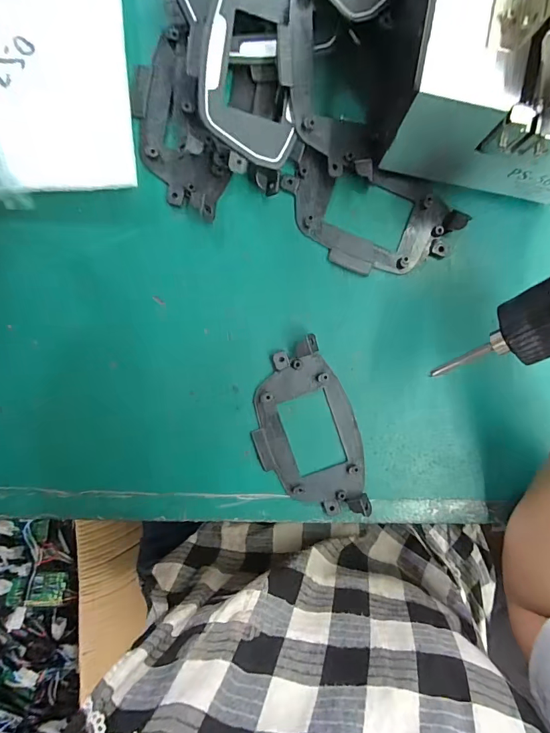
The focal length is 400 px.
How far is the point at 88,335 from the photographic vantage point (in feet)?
0.908

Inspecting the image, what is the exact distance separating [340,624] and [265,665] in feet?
0.200

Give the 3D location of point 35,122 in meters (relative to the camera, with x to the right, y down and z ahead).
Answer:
(-0.137, -0.139, 0.265)

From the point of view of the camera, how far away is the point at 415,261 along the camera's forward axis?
0.898 ft

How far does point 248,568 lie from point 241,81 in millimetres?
376

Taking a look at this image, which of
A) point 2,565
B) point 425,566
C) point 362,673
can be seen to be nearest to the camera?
point 362,673

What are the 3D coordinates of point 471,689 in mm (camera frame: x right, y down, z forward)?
(113, 186, 202)

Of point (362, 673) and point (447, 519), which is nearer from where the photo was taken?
point (362, 673)

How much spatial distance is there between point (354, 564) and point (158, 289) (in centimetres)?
27.8

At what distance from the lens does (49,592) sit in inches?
25.40

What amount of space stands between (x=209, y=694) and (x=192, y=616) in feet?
0.286

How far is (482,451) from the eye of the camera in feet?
0.909

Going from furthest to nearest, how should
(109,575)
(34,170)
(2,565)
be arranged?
(2,565)
(109,575)
(34,170)

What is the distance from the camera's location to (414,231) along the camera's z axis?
275 millimetres

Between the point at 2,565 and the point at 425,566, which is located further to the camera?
the point at 2,565

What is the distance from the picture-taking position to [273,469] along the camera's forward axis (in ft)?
0.892

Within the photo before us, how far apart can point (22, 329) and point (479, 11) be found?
0.302 m

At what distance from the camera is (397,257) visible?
0.274m

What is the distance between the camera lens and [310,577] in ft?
1.014

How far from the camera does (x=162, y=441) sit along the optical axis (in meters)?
0.273

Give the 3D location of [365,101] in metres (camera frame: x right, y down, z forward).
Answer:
(0.059, -0.165, 0.272)

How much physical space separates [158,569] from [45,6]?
1.346 ft

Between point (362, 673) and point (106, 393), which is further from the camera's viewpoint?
point (106, 393)
